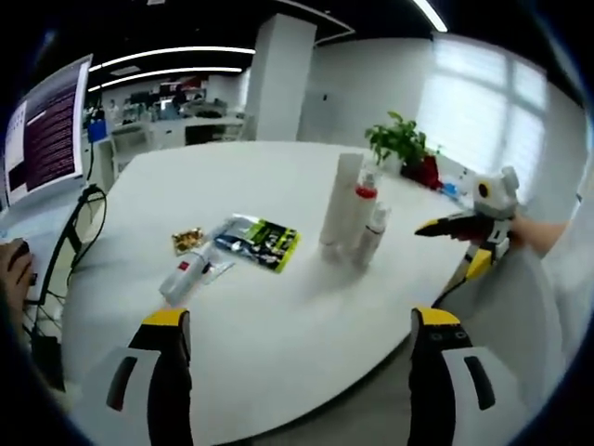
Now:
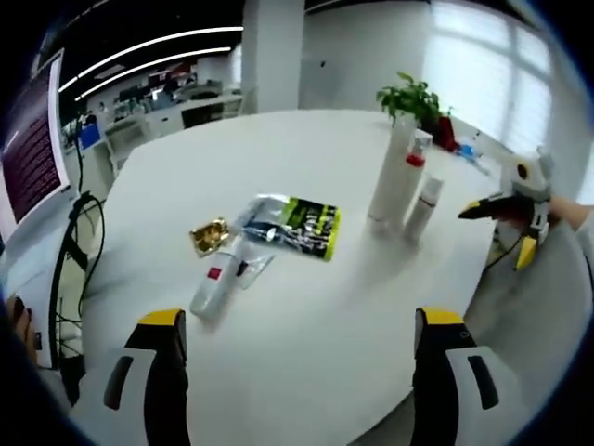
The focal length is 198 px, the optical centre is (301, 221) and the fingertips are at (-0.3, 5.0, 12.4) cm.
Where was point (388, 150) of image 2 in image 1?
[336, 183]
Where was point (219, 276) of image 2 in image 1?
[186, 269]
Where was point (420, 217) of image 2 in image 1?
[368, 244]
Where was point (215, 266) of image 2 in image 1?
[185, 261]
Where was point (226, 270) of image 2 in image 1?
[193, 266]
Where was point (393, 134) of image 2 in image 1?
[340, 169]
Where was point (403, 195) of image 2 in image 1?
[352, 224]
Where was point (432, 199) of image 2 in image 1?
[378, 227]
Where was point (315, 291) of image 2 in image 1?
[262, 294]
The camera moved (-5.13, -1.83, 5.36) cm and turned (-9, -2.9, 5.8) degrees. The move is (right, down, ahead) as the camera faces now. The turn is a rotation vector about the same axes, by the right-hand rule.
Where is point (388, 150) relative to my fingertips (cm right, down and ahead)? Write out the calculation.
Same point in image 1: (336, 183)
Lens distortion: too large to triangulate
Depth: about 21.2 cm
Right of the camera: about 10.6 cm
Down from the camera: about -8.6 cm
Offset = (right, down, depth) - fingertips = (10.6, -8.6, 21.2) - (-0.3, 5.0, 12.4) = (10.9, -13.6, 8.8) cm
Between the fingers? no
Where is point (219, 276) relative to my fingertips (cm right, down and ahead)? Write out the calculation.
Same point in image 1: (186, 269)
Lens distortion: too large to triangulate
Depth: about 20.2 cm
Right of the camera: about -9.2 cm
Down from the camera: about 6.1 cm
Offset = (right, down, depth) - fingertips = (-9.2, 6.1, 20.2) - (-0.3, 5.0, 12.4) = (-8.9, 1.1, 7.8) cm
Between the fingers? no
